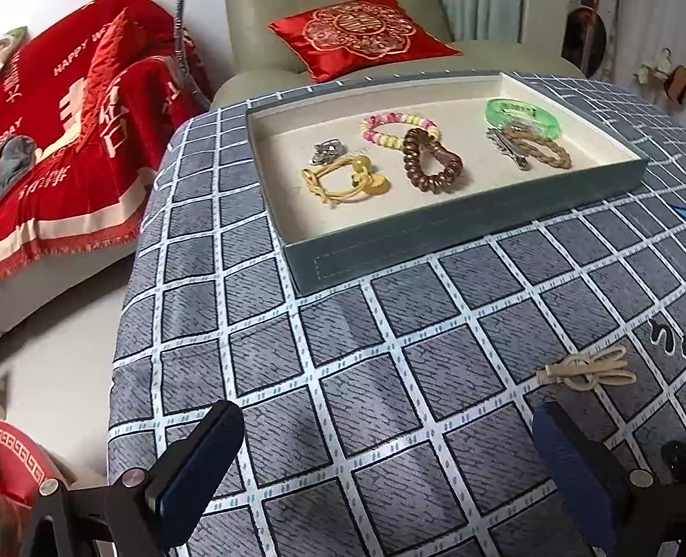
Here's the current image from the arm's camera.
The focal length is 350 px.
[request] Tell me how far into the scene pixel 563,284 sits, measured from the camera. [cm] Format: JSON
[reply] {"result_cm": 16.1}
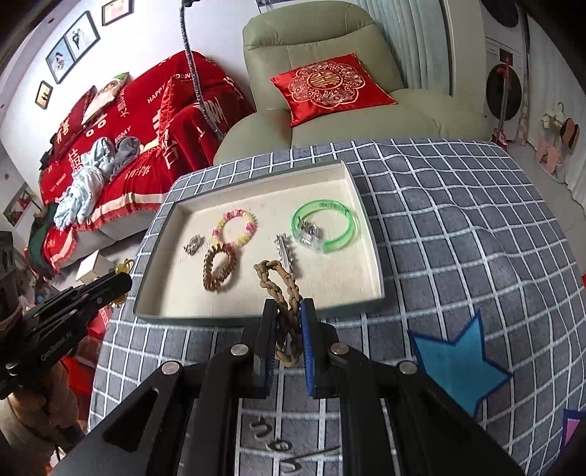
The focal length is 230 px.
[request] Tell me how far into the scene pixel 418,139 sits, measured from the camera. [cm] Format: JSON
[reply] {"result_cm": 33.8}
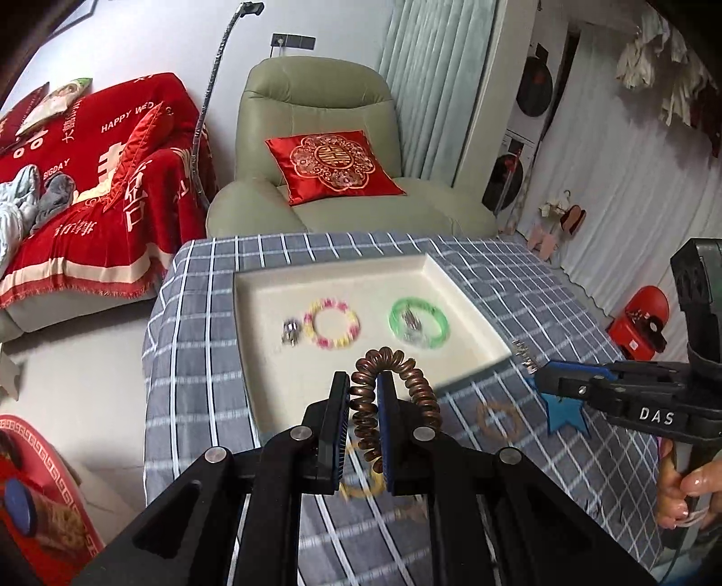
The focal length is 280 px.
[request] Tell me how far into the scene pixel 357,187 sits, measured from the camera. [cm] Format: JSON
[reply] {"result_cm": 87.1}
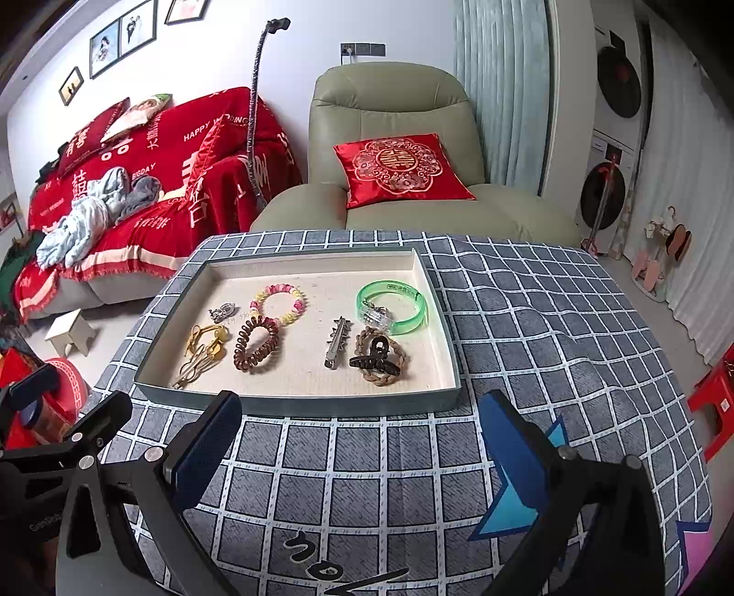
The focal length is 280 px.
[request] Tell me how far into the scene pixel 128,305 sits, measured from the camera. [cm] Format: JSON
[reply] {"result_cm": 120.8}
